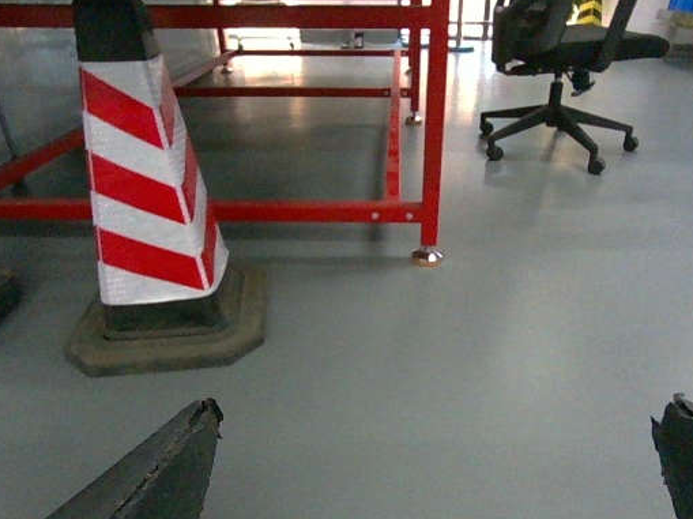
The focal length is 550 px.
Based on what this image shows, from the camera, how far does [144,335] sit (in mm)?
1065

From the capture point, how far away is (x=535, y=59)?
74.75 inches

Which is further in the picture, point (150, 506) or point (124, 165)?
point (124, 165)

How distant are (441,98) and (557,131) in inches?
58.22

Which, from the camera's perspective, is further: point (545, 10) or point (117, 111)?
point (545, 10)

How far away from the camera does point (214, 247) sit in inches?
44.14

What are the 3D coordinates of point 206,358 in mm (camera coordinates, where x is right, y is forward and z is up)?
(-261, 1028, -187)

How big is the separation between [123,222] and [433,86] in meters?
0.669

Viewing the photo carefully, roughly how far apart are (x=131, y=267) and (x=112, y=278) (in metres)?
0.042

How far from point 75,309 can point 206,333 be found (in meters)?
0.357

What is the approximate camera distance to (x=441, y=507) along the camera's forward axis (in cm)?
74.6

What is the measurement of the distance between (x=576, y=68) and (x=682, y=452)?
2.071 meters

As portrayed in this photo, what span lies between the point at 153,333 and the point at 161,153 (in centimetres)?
34.4

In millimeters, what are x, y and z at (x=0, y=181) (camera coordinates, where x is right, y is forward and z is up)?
(-960, 1597, 214)

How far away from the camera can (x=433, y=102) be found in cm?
117.4

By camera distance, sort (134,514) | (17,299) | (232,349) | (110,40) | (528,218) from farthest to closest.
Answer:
(528,218)
(17,299)
(232,349)
(110,40)
(134,514)

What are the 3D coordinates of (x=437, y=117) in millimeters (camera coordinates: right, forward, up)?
(197, 1185, 305)

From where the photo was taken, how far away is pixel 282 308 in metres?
1.199

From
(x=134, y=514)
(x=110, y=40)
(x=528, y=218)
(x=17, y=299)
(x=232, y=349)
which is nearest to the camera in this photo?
(x=134, y=514)

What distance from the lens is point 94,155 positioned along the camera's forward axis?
95.6cm

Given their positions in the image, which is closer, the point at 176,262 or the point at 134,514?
the point at 134,514

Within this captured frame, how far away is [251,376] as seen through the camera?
1005 mm

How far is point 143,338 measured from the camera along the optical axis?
106.5cm
